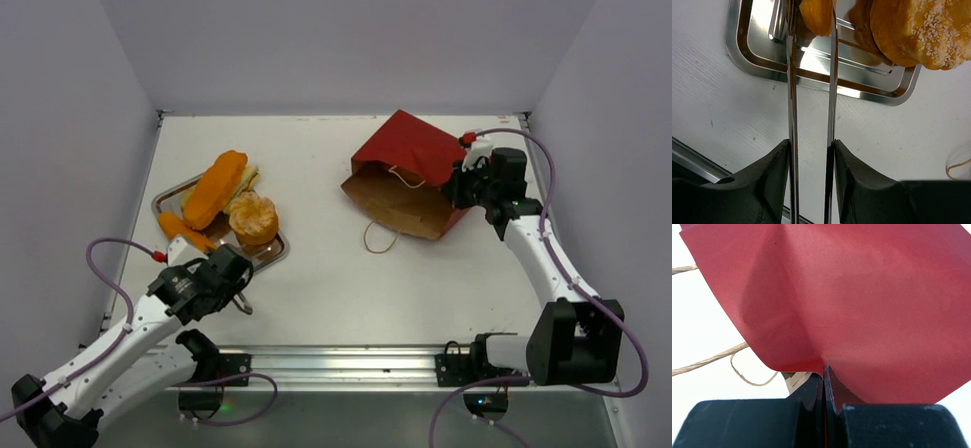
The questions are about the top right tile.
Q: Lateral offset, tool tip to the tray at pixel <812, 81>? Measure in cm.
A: Left 0.6 centimeters.
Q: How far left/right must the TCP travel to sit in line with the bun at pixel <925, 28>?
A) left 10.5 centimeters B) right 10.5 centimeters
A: B)
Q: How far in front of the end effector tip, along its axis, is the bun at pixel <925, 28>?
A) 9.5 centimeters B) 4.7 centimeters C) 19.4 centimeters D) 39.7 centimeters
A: A)
